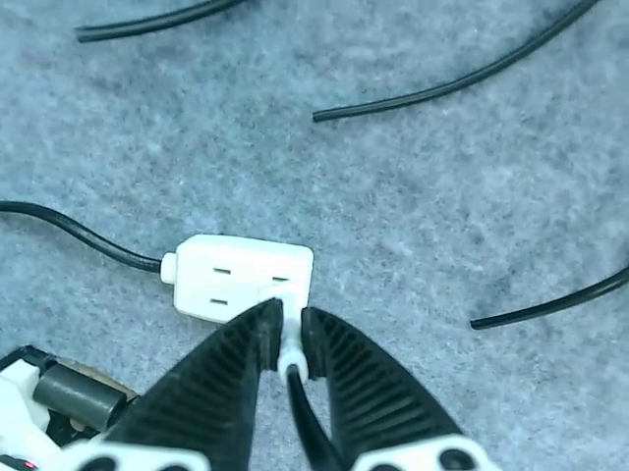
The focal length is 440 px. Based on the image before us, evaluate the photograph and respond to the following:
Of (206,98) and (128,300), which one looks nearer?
(206,98)

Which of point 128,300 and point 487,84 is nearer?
point 487,84

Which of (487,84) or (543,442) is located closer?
(487,84)

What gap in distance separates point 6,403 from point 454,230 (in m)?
0.179

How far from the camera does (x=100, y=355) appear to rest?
0.190 m

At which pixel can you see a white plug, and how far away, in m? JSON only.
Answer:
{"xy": [291, 356], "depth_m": 0.115}

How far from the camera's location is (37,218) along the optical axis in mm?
179

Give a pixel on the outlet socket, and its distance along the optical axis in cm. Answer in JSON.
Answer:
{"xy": [241, 278], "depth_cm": 15.7}

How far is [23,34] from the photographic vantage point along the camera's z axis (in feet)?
0.535

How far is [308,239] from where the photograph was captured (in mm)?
169

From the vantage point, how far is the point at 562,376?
170 millimetres

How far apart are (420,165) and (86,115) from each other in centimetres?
12.6

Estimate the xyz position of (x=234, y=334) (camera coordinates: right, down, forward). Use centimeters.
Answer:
(-2.2, 2.4, 10.7)

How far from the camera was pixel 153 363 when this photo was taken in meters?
0.187

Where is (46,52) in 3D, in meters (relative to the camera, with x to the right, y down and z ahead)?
(-0.103, -0.068, 0.164)

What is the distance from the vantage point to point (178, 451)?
0.251 feet

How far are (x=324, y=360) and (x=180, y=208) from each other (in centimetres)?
9.5

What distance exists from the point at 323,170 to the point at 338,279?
42 mm

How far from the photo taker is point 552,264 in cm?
16.2
